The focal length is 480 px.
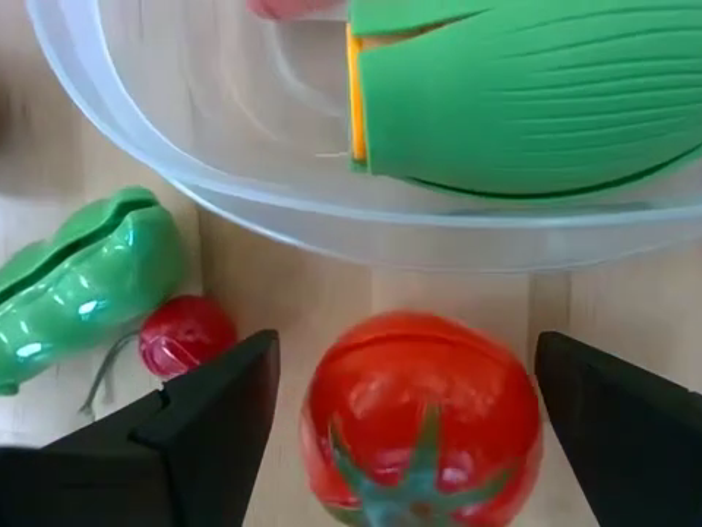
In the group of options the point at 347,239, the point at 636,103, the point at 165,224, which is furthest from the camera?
the point at 347,239

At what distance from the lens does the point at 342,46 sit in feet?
0.419

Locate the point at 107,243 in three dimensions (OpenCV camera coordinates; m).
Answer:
(-0.057, -0.005, 0.113)

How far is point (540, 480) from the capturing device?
0.132 meters

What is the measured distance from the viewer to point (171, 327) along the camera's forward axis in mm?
124

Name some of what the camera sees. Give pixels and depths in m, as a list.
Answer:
- red tomato (421, 417): 0.089 m
- green pea pod (41, 306): 0.120 m

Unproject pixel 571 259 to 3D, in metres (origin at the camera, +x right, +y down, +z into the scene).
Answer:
(0.060, -0.001, 0.126)

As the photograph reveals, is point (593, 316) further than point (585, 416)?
Yes

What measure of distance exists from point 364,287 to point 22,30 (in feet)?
0.424

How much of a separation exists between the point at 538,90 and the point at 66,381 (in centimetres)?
15.5

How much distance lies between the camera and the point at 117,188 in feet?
0.474

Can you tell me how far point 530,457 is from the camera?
0.309 feet

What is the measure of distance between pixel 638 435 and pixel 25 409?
0.560 feet

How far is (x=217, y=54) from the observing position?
0.135 m

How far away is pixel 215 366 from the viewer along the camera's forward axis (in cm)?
8.5

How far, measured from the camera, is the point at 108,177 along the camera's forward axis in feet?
0.474

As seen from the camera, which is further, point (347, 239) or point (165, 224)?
point (347, 239)

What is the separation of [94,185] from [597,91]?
137 mm
